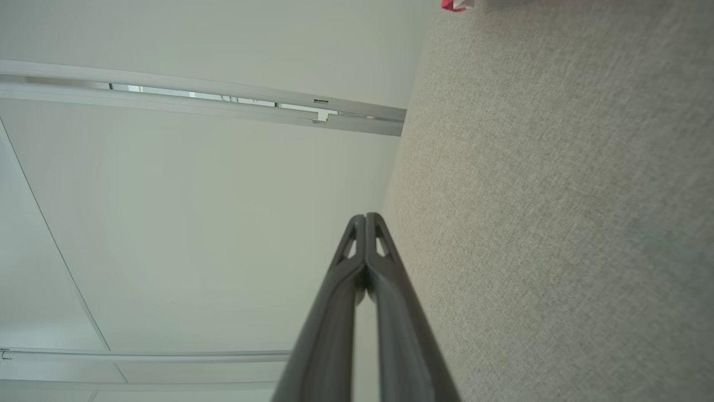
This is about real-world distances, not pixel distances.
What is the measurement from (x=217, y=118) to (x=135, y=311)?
74.5 centimetres

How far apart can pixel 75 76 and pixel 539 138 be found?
34.43 inches

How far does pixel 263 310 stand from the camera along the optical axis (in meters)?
0.985

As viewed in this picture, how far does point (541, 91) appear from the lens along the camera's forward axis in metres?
0.156

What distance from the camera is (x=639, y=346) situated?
10.5cm

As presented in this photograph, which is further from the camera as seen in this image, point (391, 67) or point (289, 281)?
point (289, 281)

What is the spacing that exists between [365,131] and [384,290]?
0.688 meters

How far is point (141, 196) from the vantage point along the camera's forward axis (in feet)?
2.361

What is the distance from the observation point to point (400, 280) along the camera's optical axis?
72 mm

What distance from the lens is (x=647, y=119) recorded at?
0.105m

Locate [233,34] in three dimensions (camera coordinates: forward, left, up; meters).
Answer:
(0.587, 0.268, 0.361)

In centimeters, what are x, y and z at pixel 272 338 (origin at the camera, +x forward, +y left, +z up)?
(106.9, 33.0, -54.4)

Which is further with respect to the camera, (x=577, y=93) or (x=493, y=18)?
(x=493, y=18)

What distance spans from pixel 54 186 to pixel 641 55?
1.071 m

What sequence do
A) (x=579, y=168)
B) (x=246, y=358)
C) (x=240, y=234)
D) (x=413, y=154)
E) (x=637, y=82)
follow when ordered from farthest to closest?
(x=246, y=358) > (x=240, y=234) > (x=413, y=154) > (x=579, y=168) > (x=637, y=82)

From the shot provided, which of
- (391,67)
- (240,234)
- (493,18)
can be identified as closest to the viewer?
(493,18)

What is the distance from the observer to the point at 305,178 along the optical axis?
2.520 feet

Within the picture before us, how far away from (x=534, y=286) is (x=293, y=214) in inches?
28.49

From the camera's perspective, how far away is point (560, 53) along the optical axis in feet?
0.471

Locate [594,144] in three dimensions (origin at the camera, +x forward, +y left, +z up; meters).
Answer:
(0.126, -0.112, 0.026)

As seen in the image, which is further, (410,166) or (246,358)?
(246,358)

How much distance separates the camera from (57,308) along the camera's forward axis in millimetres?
854

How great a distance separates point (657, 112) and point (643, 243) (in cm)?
5.2
